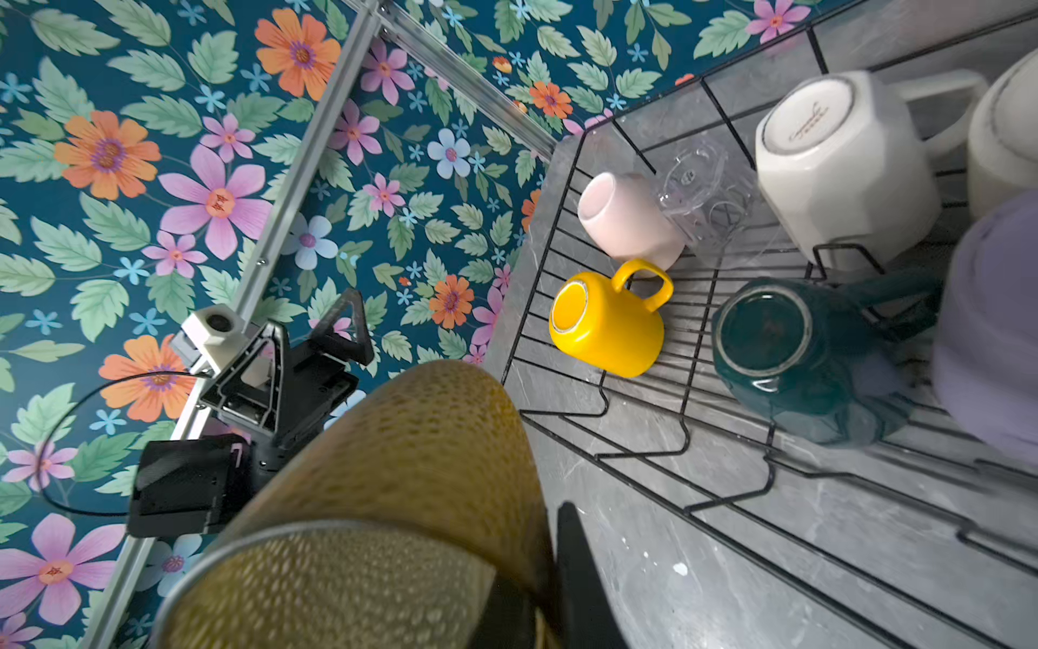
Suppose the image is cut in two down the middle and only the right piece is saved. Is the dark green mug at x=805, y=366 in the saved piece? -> yes
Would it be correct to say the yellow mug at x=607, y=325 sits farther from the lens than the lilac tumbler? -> yes
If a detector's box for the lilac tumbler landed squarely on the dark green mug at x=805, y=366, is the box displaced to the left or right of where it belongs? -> left
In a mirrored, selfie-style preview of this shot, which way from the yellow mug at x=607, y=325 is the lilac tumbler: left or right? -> left
